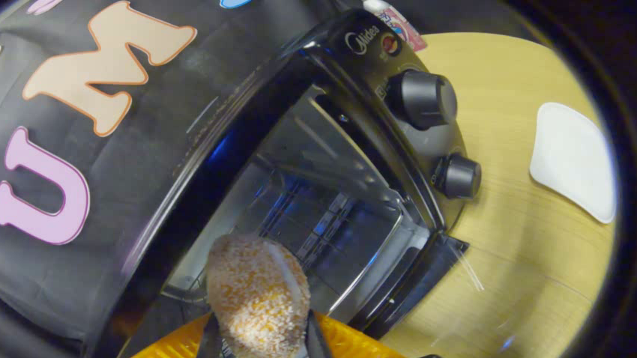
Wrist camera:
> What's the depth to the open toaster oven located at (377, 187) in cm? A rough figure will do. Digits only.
16
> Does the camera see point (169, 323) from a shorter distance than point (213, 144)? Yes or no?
no
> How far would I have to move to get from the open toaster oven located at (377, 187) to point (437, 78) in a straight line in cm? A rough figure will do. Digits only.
9
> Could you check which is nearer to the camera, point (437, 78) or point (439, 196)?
point (437, 78)
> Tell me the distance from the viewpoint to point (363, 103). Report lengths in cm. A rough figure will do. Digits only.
10
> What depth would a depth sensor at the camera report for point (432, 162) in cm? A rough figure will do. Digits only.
13
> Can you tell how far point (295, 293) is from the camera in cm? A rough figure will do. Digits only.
11
